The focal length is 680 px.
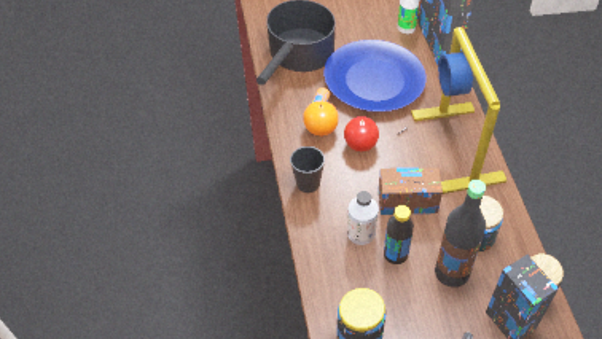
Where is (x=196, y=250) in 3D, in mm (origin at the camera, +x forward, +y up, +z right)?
(2496, -284, -353)

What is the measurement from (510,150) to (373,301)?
169.7 cm

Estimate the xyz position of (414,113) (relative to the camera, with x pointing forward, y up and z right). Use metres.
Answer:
(1.675, 0.139, 0.279)

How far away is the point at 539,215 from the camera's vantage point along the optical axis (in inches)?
99.70

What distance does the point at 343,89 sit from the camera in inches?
68.15

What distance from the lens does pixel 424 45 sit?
1846 millimetres

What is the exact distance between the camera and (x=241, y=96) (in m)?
2.953

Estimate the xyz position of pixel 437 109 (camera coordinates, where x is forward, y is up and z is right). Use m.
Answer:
(1.683, 0.153, 0.337)

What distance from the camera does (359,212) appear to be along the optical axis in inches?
54.47

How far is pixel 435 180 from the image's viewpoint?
1.458 meters

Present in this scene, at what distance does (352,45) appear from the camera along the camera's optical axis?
5.954 ft

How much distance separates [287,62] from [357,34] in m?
0.232

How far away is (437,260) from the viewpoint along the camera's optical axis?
1386mm

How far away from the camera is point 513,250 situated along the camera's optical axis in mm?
1434
